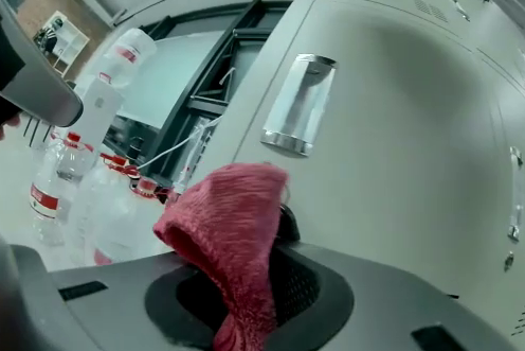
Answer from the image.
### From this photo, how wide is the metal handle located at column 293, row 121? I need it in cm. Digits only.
4.2

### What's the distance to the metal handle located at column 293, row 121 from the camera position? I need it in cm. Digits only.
13.0

